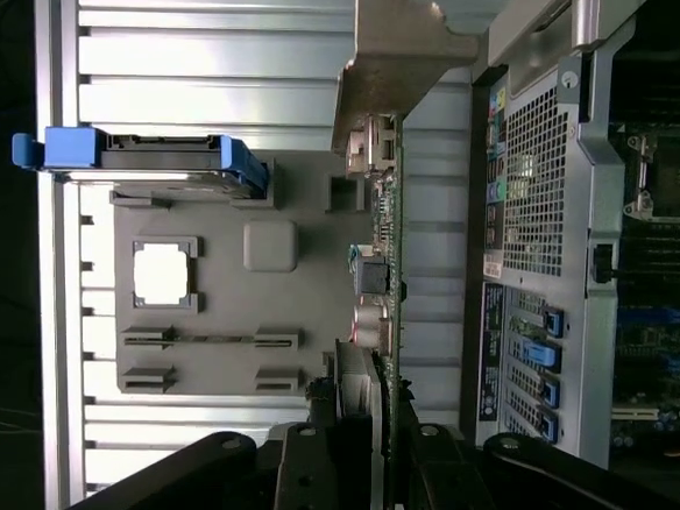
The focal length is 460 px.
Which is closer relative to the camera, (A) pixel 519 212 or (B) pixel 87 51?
(A) pixel 519 212

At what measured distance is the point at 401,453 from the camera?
0.114 m

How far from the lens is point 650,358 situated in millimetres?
388

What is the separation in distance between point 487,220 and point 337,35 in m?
0.201

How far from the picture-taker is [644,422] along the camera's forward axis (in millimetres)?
389

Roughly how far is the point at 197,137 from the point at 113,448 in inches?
12.45

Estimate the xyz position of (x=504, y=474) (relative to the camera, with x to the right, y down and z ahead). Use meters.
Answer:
(0.036, 0.047, 0.098)

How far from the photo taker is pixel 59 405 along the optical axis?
401 millimetres

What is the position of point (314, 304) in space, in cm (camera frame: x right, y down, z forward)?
(-2.2, 4.3, 39.5)

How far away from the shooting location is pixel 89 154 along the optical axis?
0.766ft

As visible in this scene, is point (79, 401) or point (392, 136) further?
point (79, 401)

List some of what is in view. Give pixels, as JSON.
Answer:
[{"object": "gpu", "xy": [389, 271]}]

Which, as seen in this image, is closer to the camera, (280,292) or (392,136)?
(392,136)

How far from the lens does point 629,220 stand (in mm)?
383

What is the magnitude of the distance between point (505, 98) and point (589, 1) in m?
0.114

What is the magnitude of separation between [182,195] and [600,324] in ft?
0.926

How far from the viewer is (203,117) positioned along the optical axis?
392 mm

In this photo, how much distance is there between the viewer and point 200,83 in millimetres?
391
